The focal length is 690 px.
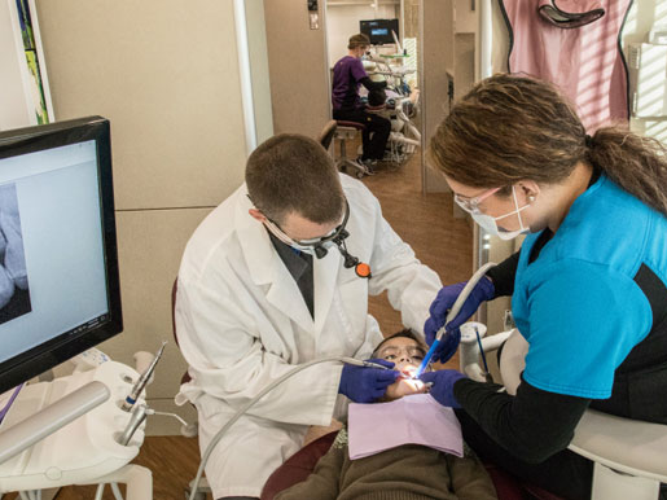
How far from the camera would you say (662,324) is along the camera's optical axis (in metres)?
1.04

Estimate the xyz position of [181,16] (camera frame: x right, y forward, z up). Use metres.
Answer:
(-0.45, 2.12, 0.70)

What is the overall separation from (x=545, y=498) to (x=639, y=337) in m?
0.44

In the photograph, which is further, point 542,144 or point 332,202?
point 332,202

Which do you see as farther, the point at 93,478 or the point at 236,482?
the point at 236,482

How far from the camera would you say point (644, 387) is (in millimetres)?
1094

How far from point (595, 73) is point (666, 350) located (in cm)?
157

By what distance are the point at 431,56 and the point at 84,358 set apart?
15.2 ft

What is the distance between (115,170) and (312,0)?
404 cm

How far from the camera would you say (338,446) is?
1478mm

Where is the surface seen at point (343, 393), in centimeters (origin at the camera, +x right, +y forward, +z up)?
(2, 163, -34)

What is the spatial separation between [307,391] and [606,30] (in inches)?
63.9

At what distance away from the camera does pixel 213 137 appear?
7.32ft

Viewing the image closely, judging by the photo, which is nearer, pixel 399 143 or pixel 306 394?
pixel 306 394

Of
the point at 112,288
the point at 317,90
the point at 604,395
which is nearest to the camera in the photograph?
the point at 604,395

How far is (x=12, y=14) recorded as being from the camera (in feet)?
5.99

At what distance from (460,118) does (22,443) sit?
795mm

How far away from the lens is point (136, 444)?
1.09m

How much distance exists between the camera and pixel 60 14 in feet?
7.02

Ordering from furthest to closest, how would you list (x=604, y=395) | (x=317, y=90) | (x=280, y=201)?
1. (x=317, y=90)
2. (x=280, y=201)
3. (x=604, y=395)

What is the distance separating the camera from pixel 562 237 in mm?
1052

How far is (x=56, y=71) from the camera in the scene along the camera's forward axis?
219 cm

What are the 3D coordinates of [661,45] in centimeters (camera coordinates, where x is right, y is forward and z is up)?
(109, 225, 68)
